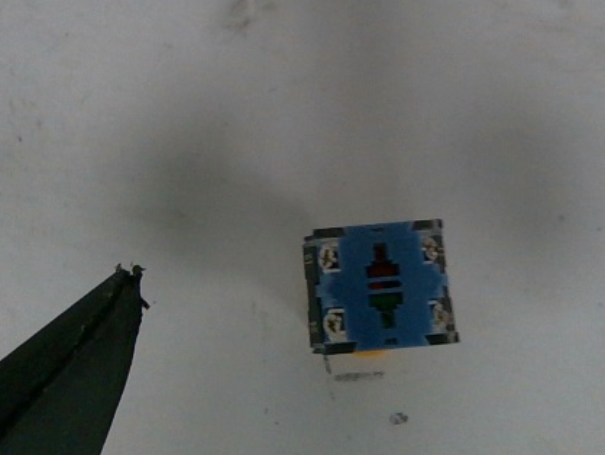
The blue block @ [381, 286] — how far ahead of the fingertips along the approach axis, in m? 0.024
